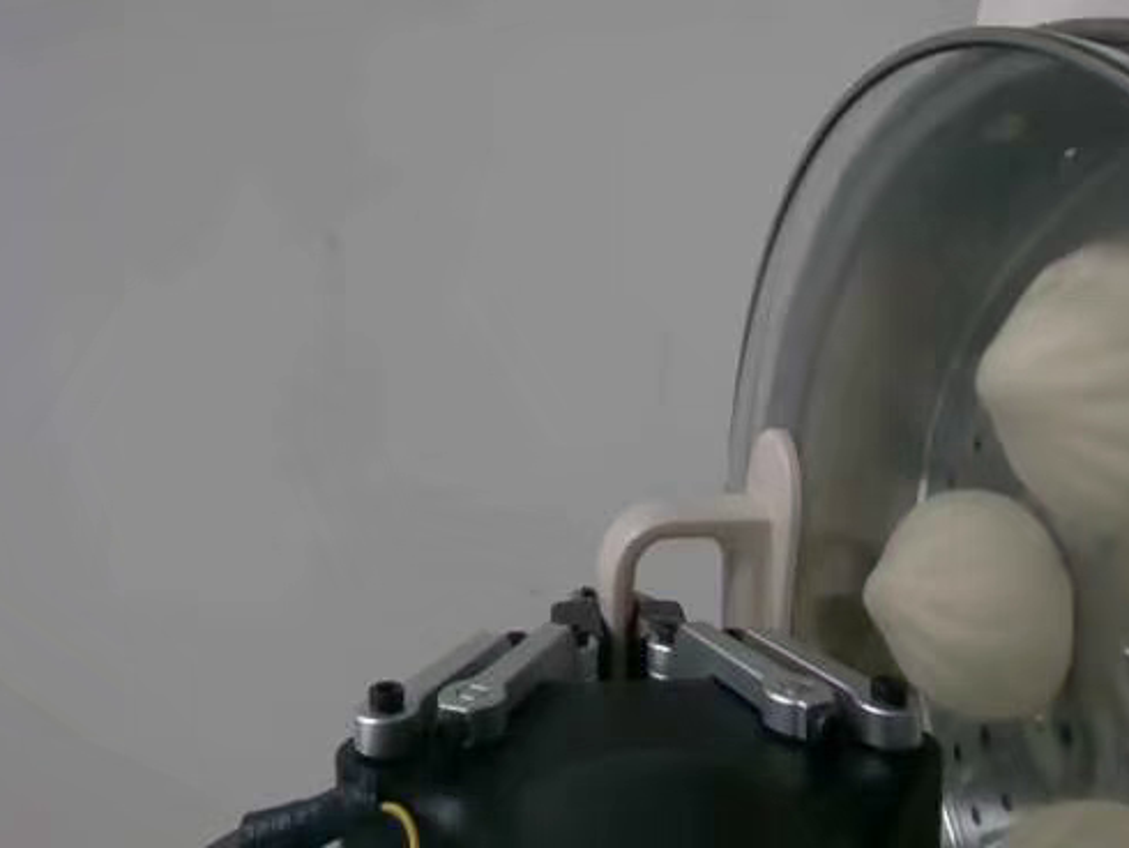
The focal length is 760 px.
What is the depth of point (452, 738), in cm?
15.4
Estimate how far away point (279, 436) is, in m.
0.50
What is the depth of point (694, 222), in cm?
49.0
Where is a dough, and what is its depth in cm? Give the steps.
Location: (968, 593)
Endpoints: (895, 654), (1060, 562)
Apparent span = sqrt((1060 - 895)^2 + (654 - 562)^2) = 189 px
Physical span ≈ 6.0 cm
Distance from the camera = focal length * physical span / apparent span = 760 * 6.0 / 189 = 24.1 cm
